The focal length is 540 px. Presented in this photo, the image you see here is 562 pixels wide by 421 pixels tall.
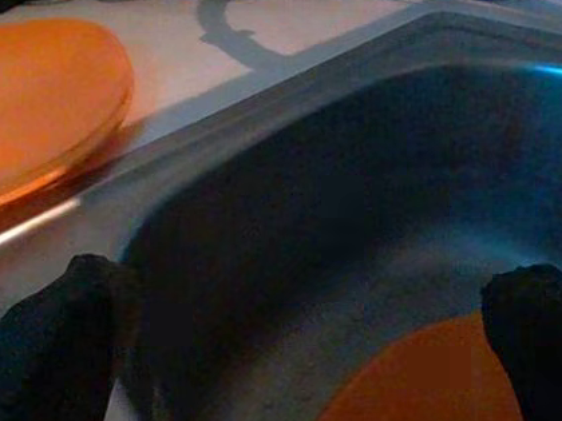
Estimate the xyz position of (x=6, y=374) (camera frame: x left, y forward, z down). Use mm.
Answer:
(33, 63, 20)

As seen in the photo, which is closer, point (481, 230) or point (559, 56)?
point (559, 56)

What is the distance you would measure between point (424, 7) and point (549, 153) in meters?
0.167

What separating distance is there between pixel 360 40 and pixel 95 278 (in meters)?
0.365

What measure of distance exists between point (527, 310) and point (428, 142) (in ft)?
1.051

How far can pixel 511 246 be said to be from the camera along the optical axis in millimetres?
421

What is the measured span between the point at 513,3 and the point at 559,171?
0.154m

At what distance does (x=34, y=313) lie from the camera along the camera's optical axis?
76 millimetres

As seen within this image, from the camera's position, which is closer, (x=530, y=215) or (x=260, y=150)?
(x=260, y=150)

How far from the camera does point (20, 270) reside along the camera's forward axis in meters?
0.222

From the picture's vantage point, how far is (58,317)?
0.244 feet

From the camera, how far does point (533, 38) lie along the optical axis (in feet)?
1.282

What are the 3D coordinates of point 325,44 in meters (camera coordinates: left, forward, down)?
(-0.033, 0.410, -0.125)

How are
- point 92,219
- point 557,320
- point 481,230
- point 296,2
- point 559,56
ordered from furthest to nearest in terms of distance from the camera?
point 296,2
point 481,230
point 559,56
point 92,219
point 557,320

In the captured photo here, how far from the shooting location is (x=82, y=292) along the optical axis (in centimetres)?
8.3

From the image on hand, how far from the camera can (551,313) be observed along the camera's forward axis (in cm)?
8.2

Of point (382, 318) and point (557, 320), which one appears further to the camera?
point (382, 318)

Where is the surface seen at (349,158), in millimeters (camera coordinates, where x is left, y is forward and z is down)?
(-47, 368, -35)

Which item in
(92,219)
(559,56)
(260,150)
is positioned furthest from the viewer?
(559,56)

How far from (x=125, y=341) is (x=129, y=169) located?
0.195m

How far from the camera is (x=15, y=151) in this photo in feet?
0.937

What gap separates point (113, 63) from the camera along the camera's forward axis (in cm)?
36.2

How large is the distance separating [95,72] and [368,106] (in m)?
0.182
